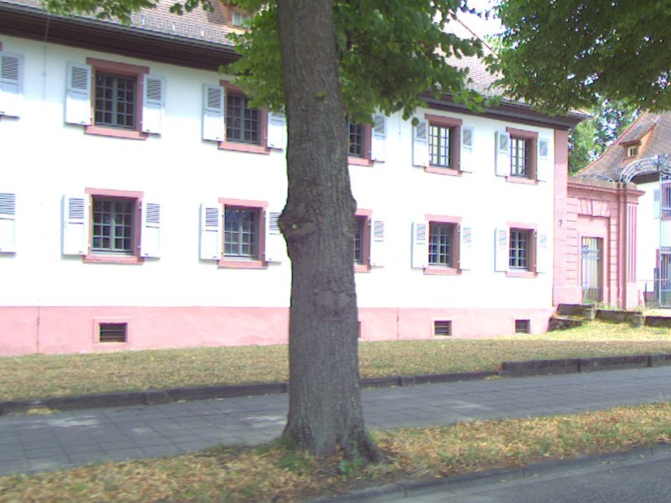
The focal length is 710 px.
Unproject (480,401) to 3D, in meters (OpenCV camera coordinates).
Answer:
(1.74, 1.73, 8.42)

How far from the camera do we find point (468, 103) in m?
7.61

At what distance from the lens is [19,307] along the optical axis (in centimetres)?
1602

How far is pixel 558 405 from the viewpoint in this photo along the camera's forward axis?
8.17m

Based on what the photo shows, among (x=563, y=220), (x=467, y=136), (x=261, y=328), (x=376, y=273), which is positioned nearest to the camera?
(x=261, y=328)

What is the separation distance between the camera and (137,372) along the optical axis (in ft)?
31.5

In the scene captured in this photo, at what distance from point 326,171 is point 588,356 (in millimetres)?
8039

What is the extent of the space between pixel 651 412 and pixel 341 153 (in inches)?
172

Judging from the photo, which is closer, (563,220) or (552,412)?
(552,412)

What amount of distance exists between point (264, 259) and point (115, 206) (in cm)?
496

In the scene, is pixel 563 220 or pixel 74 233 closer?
pixel 74 233

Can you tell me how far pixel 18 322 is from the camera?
15963 millimetres

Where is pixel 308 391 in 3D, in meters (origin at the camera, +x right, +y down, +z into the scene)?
(-0.21, 1.04, 5.45)

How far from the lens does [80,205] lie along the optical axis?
1667cm

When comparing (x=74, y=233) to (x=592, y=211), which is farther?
(x=592, y=211)

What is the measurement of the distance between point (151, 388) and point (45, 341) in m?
8.91

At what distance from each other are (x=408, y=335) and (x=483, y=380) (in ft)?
22.4

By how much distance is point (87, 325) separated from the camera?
1664 cm

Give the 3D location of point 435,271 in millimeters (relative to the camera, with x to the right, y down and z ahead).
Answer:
(3044, 590, 21477)

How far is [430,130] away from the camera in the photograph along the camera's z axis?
21777mm

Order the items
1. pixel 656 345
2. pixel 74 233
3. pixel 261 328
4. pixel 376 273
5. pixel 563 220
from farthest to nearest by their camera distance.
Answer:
pixel 563 220, pixel 376 273, pixel 261 328, pixel 74 233, pixel 656 345

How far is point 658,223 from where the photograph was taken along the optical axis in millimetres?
33826

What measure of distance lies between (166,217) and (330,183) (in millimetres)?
12651
